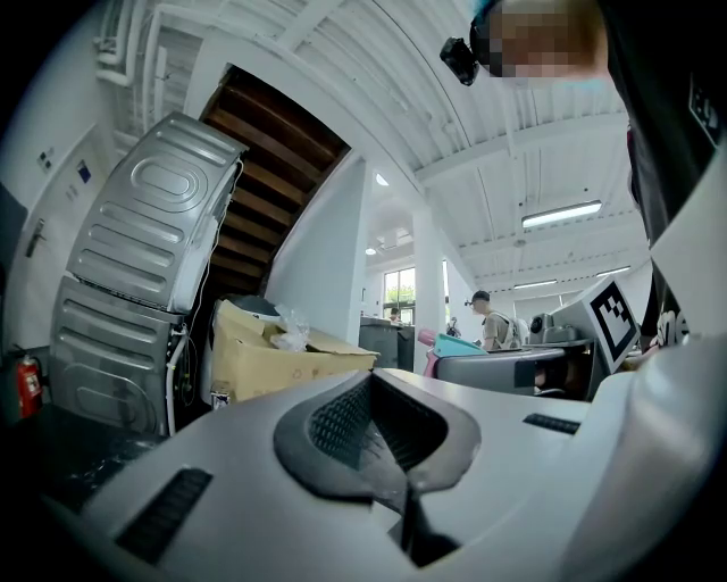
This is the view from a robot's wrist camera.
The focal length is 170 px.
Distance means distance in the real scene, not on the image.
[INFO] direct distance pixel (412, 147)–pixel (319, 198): 104 cm
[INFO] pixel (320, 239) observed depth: 132 cm
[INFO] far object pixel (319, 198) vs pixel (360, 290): pixel (319, 198)
